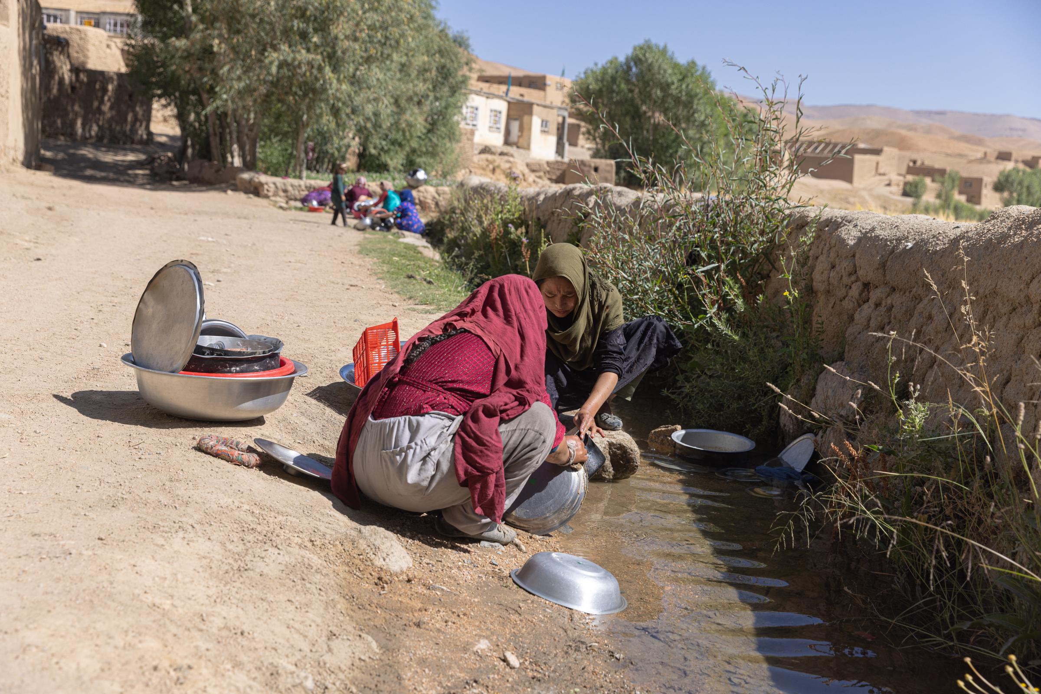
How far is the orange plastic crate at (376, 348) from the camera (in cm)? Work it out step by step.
Endpoints: (396, 317), (358, 386)
Real span ≈ 43.7 cm
Span in pixels = √((396 - 358)² + (386 - 317)²) = 79 px
Focal length ≈ 820 px
Distance from the camera = focal length · real span / span in pixels = 820 · 43.7 / 79 = 453.6 cm
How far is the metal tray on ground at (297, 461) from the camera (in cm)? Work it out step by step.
Endpoints: (254, 443), (331, 476)
Real span ≈ 34.0 cm
Span in pixels = √((331 - 254)² + (476 - 443)²) = 84 px
Distance from the camera = focal length · real span / span in pixels = 820 · 34.0 / 84 = 331.9 cm
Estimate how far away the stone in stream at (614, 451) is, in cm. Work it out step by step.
Endpoints: (616, 430), (616, 479)
Real span ≈ 26.2 cm
Span in pixels = 479 - 430 = 49 px
Distance from the camera = focal length · real span / span in pixels = 820 · 26.2 / 49 = 438.4 cm
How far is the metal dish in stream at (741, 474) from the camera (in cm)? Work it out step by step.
Endpoints: (715, 473), (760, 476)
Real span ≈ 24.9 cm
Span in pixels = √((760 - 715)² + (476 - 473)²) = 45 px
Distance from the camera = focal length · real span / span in pixels = 820 · 24.9 / 45 = 453.7 cm
